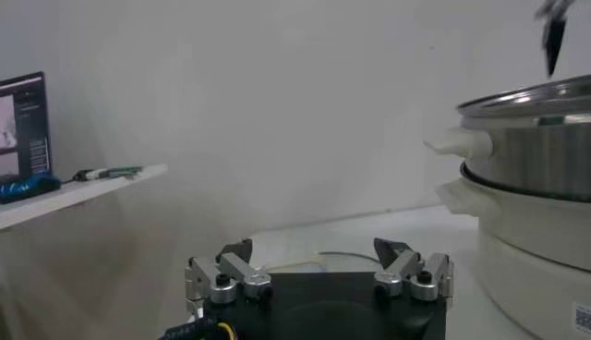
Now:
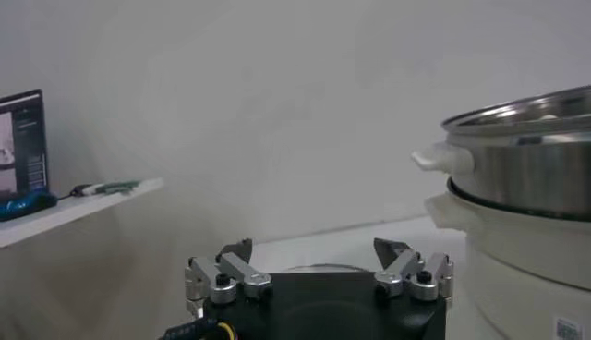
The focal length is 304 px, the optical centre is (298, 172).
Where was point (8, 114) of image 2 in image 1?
[10, 96]
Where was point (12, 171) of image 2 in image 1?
[14, 155]
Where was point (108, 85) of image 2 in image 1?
[111, 68]
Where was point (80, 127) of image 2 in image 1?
[83, 111]
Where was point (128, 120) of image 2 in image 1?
[131, 105]
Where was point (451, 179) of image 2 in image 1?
[464, 165]
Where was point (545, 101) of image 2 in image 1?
[564, 87]
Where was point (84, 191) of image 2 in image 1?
[87, 176]
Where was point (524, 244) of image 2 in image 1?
[541, 229]
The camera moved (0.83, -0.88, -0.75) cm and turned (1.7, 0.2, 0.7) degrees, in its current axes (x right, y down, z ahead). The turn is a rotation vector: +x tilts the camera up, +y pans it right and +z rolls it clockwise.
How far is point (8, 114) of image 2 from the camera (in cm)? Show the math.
In image 1: (10, 96)
Lens distortion: small
With the camera's turn undone = (10, 96) rotated by (-1.7, -0.2, -0.7) degrees = (9, 109)
Parallax in y = 109 - 114 = -5 px, too small to triangulate
Depth by eye ≈ 68.4 cm
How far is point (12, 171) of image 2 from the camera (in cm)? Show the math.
In image 1: (14, 155)
Lens distortion: small
With the camera's turn undone = (14, 155) rotated by (-1.7, -0.2, -0.7) degrees = (12, 167)
Parallax in y = 167 - 171 = -4 px, too small to triangulate
Depth by eye ≈ 67.0 cm
